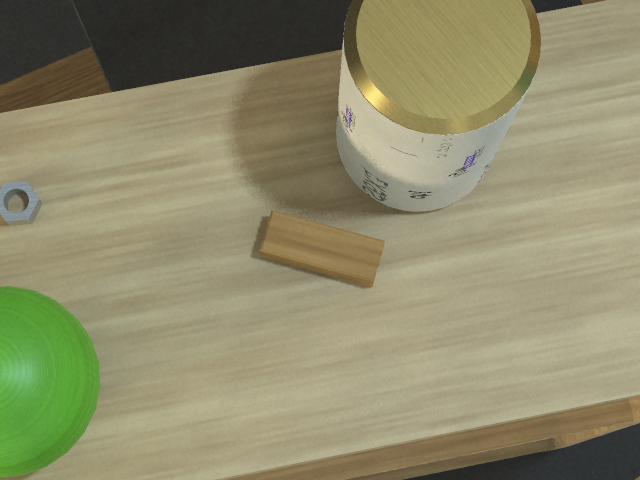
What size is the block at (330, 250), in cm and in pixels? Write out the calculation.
Real size ≈ 4.7 cm
Opposite edges: (265, 232), (378, 263)
Size in the image = √((378 − 265)² + (263 − 232)²) = 117 px
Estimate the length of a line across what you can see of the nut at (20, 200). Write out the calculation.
Real size ≈ 1.7 cm
Opposite edges: (19, 182), (22, 224)
Size in the image = √((22 − 19)² + (224 − 182)²) = 42 px
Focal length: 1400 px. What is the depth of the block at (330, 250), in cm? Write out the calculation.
Distance from the camera = focal length × real size ÷ size in the image = 1400 × 4.7 ÷ 117 = 56.2 cm
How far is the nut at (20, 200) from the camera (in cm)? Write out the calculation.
Distance from the camera = focal length × real size ÷ size in the image = 1400 × 1.7 ÷ 42 = 56.7 cm
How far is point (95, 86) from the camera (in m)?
1.256
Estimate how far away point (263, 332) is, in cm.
56.5
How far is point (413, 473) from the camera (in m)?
1.172
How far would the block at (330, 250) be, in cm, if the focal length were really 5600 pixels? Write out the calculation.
Distance from the camera = focal length × real size ÷ size in the image = 5600 × 4.7 ÷ 117 = 225.0 cm
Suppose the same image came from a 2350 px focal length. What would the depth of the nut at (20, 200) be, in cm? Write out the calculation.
Distance from the camera = focal length × real size ÷ size in the image = 2350 × 1.7 ÷ 42 = 95.1 cm
